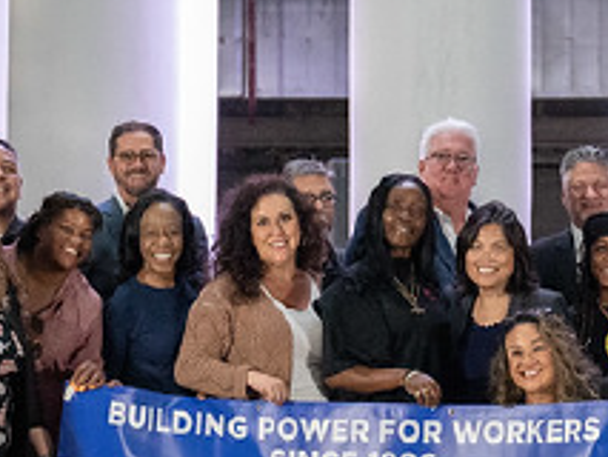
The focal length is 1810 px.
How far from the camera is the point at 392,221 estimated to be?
18.3 feet

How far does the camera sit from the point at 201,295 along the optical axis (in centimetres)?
550

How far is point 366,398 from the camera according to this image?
5.65m

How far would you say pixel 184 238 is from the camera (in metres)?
5.72

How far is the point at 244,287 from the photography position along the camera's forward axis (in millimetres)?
5471

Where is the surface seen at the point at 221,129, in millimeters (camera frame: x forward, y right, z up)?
(21497, -979, 1165)

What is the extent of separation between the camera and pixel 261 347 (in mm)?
5485

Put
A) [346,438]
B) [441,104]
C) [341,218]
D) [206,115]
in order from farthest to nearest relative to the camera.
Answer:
[341,218] > [206,115] > [441,104] > [346,438]

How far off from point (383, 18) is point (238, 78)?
13.7m

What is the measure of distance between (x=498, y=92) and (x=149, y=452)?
103 inches

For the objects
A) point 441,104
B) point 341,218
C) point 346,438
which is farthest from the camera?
point 341,218

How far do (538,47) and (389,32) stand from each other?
13.5 metres

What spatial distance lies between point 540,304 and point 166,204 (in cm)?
121

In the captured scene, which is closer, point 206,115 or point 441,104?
point 441,104

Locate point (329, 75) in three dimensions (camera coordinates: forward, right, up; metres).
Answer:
(21.14, 0.30, 1.78)

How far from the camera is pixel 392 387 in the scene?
215 inches

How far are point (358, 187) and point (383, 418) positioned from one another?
8.01ft

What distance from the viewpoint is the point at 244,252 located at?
5501 mm

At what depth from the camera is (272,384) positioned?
17.7 feet

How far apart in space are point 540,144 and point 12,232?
1596cm

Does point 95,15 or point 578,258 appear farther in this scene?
point 95,15

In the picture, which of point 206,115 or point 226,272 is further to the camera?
point 206,115

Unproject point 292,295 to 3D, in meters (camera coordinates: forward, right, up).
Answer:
(5.65, -0.04, -0.21)
